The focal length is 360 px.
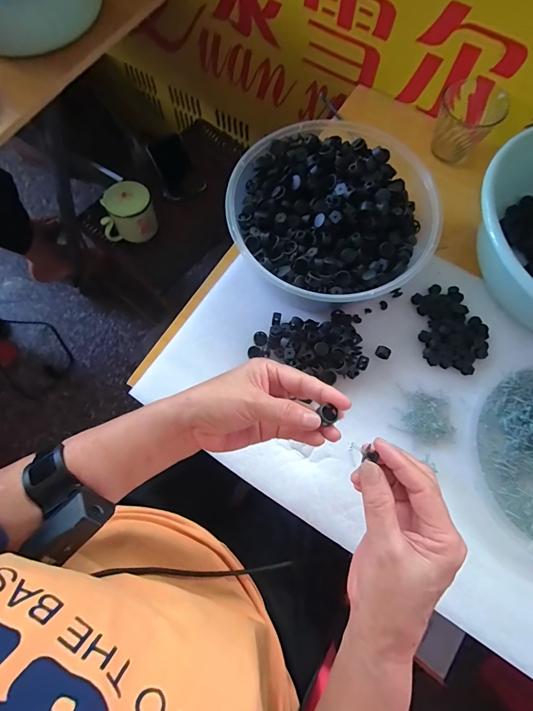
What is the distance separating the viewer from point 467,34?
49.0 cm

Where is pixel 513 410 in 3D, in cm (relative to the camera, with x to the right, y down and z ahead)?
(29.6, 6.6, 42.9)

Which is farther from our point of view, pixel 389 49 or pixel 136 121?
pixel 136 121

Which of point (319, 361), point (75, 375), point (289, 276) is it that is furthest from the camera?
point (75, 375)

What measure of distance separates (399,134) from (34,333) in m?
1.168

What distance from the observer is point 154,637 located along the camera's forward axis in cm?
24.8

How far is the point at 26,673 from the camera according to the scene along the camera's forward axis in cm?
18.8

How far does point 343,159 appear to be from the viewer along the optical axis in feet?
1.452

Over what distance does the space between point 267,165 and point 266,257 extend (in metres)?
0.131

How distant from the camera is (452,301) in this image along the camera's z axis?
1.570ft

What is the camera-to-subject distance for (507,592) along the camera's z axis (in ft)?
1.258

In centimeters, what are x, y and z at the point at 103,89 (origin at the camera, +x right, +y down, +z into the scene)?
(-56.2, -91.6, 123.4)

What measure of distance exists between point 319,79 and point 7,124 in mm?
546

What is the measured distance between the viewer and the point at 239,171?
44.5 cm

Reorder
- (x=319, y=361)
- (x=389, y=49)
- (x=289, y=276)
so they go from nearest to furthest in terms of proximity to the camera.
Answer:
(x=289, y=276), (x=319, y=361), (x=389, y=49)

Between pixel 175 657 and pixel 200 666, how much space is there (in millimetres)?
20

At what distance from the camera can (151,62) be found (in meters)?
1.079

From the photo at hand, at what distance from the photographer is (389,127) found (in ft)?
2.078

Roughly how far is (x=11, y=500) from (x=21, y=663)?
14.4 cm

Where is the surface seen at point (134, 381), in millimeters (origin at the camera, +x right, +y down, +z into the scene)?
(-171, 33, 464)

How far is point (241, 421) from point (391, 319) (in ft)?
0.920

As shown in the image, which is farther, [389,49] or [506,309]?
[389,49]

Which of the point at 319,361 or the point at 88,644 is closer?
the point at 88,644
